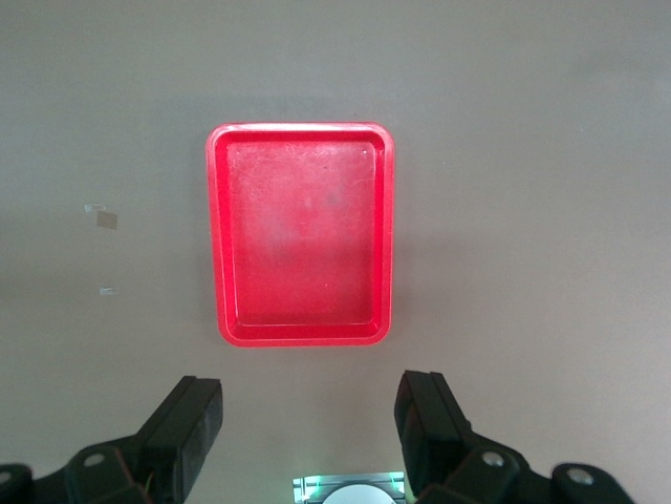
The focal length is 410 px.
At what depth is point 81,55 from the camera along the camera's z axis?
56.0 centimetres

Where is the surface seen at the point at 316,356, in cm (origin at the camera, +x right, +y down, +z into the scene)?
(-3.6, 16.8, 66.5)

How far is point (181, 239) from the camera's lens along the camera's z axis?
0.618 m

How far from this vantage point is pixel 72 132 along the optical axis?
0.581m

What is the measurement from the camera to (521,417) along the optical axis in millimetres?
699

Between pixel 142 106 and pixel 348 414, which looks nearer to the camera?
pixel 142 106

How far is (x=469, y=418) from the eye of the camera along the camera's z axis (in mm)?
699

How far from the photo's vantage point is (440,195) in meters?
0.614

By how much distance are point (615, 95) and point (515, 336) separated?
394mm

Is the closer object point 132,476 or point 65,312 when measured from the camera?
point 132,476

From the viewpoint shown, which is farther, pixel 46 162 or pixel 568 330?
pixel 568 330

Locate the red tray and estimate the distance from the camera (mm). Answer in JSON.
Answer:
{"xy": [220, 264], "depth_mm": 601}

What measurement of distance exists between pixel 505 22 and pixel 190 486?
65.1 cm

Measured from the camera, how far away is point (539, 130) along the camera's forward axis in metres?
0.597

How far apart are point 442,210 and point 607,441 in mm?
520

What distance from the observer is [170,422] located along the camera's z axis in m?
0.163

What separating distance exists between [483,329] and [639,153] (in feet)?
1.161

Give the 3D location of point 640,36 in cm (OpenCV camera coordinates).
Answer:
(42.9, -30.9, 57.3)
